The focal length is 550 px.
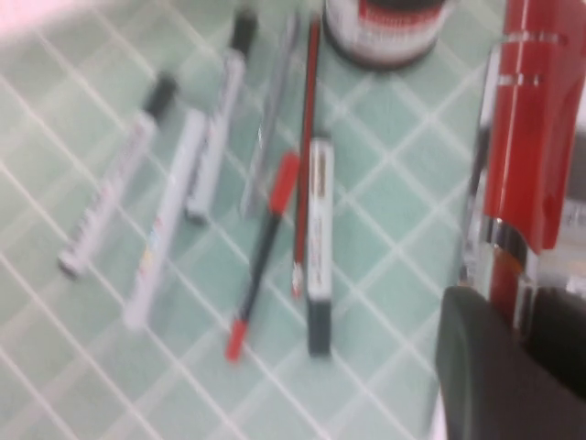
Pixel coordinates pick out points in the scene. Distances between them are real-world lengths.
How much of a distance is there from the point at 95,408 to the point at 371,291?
200mm

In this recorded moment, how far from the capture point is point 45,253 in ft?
1.264

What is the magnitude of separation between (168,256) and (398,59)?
20.8 centimetres

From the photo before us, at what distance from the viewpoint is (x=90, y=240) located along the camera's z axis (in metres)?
0.370

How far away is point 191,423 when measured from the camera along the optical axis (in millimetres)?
367

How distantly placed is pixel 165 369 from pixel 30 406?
0.298 ft

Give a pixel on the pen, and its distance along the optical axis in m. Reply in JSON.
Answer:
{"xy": [535, 137], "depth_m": 0.103}

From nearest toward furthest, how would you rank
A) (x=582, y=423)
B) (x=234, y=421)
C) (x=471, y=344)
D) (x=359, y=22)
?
(x=582, y=423) < (x=471, y=344) < (x=359, y=22) < (x=234, y=421)

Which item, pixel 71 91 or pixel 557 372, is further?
pixel 71 91

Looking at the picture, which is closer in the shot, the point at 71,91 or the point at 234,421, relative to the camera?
the point at 234,421

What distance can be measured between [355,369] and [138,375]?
0.145 meters

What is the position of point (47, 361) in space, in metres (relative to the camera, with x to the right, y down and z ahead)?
(-0.160, 0.091, 0.374)

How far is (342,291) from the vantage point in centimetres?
38.1

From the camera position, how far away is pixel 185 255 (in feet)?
1.264

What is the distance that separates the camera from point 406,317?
14.86 inches

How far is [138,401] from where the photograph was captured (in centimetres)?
36.9

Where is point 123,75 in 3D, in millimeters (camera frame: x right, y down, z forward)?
(-118, -109, 403)

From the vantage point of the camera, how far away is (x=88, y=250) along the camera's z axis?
1.215 feet
